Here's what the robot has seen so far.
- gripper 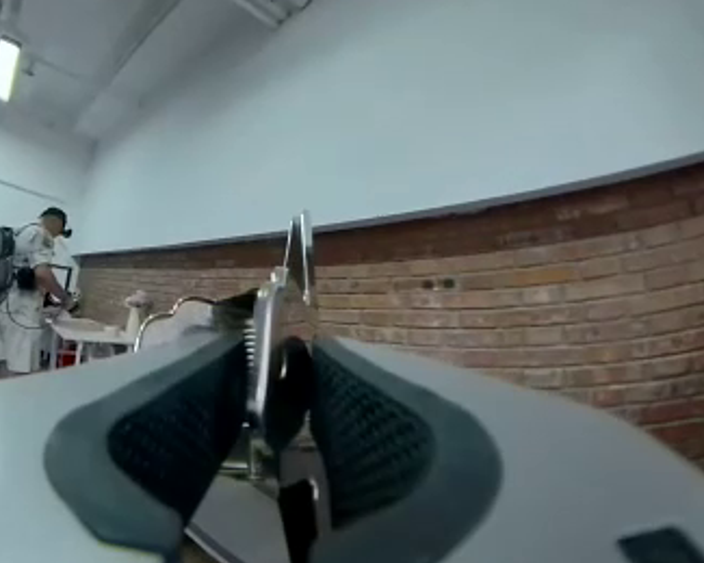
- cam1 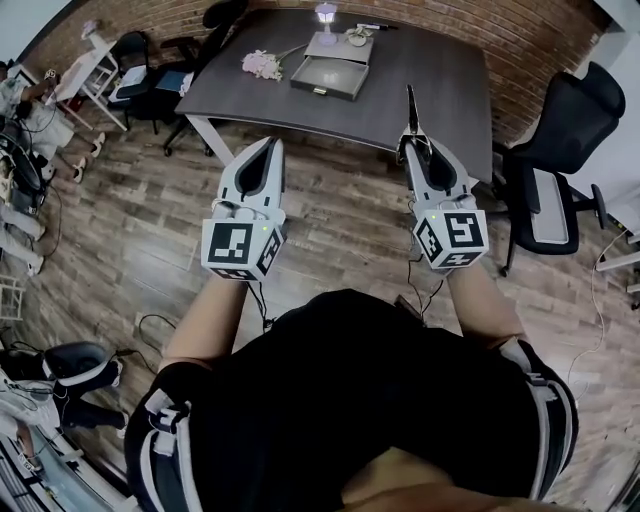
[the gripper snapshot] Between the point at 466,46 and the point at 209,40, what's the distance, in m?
They're about 2.01 m apart.

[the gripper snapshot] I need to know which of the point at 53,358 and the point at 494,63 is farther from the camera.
The point at 53,358 is the more distant one.

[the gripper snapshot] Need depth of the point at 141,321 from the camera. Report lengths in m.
Somewhere near 2.07 m.

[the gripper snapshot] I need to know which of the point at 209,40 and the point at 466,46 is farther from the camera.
The point at 209,40, by depth.

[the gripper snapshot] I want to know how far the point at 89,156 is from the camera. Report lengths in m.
Estimated at 3.30 m.

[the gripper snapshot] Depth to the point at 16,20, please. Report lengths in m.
0.97 m from the camera.

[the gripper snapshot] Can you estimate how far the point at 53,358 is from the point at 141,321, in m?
Roughly 1.95 m.

